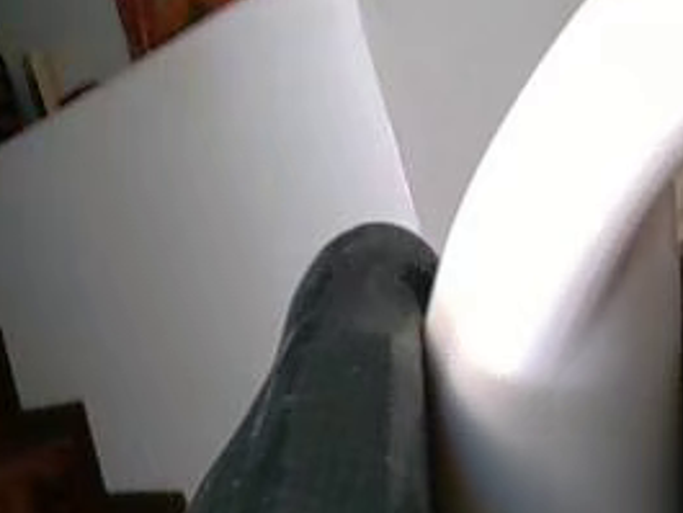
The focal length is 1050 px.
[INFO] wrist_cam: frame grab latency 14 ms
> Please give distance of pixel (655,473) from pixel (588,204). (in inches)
roughly 0.8 inches
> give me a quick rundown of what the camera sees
A dark, rounded finger-like part rises from the bottom of the frame, right beside a bright, curved white object. Behind them is a plain pale surface, with dark stepped shapes at lower left and a reddish-brown patch near the top. The view is blurry and the white object is overexposed in places.
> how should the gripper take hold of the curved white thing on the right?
Close gently around the curved part and check the grip is secure before lifting.
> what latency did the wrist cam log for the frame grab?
14 ms
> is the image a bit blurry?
Yes, it's blurry.
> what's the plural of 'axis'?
The plural of 'axis' is 'axes'.
